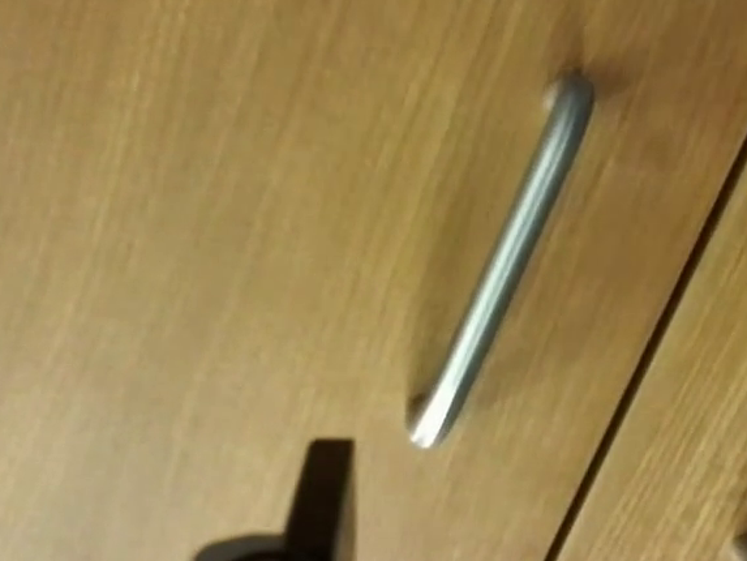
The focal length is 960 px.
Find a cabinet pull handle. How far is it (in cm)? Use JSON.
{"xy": [503, 261], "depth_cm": 23.2}
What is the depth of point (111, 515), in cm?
27.1
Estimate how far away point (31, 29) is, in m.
0.246
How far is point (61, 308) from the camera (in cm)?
25.9
